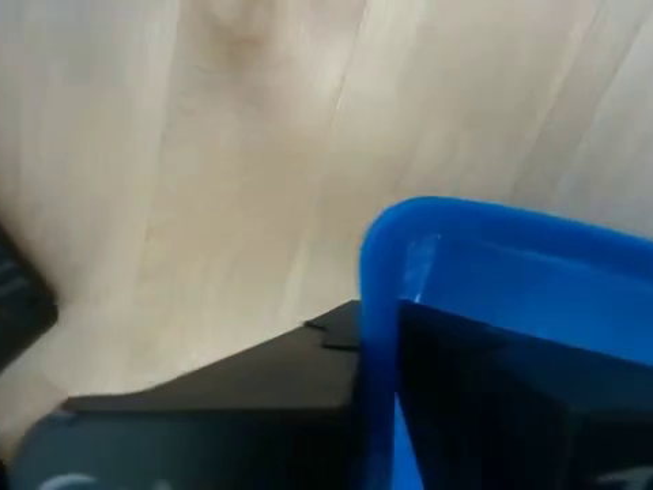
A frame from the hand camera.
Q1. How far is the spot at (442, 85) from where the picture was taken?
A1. 10.4 centimeters

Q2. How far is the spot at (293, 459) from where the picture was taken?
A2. 3.6 centimeters

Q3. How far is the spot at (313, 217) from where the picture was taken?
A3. 12.5 centimeters

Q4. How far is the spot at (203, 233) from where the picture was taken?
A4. 13.7 centimeters

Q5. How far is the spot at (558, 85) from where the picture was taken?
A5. 9.7 centimeters

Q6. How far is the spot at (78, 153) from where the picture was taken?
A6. 14.3 centimeters

